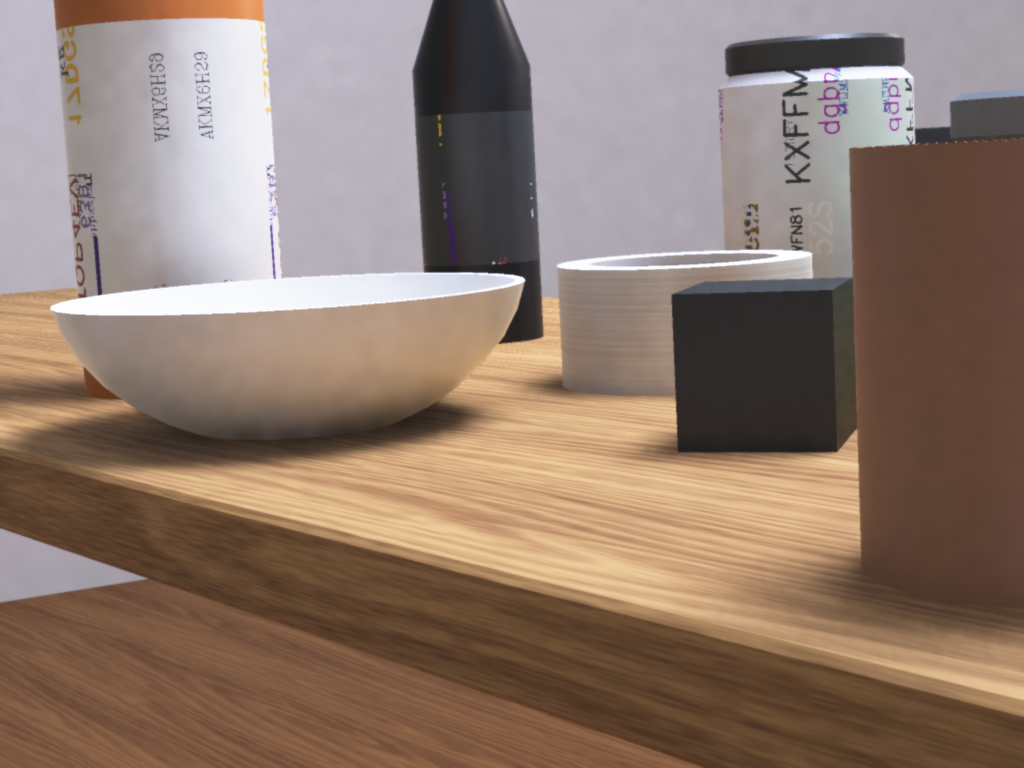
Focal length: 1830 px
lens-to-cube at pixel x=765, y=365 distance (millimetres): 546
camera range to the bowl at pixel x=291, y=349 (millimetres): 582
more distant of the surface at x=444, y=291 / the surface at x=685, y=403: surface at x=444, y=291
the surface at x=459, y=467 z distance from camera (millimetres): 551
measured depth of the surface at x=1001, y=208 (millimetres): 345
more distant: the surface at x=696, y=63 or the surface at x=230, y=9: surface at x=696, y=63
